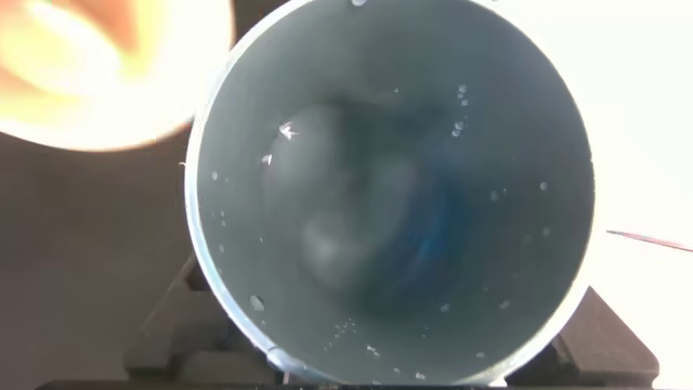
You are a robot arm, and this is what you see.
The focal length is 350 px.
Question: Check which of the spot at pixel (586, 257) and the spot at pixel (135, 159) is farther from the camera.
Answer: Looks like the spot at pixel (135, 159).

Question: Estimate depth: the spot at pixel (90, 182). (in cm)
Answer: Around 18.0 cm.

Question: Could you work out the distance between the spot at pixel (135, 159) and the spot at pixel (18, 281) in cm?
Answer: roughly 7.9 cm

Question: Which is nearer to the camera, would you say: the spot at pixel (18, 281) or the spot at pixel (606, 360)?
Answer: Closer: the spot at pixel (606, 360)

Question: Could you estimate how far the spot at pixel (89, 271) is from the camera in cm?
Answer: Around 18.8 cm.

Question: Tell me the distance from the camera to the spot at pixel (118, 187). (in cm)
Answer: Approximately 18.9 cm.

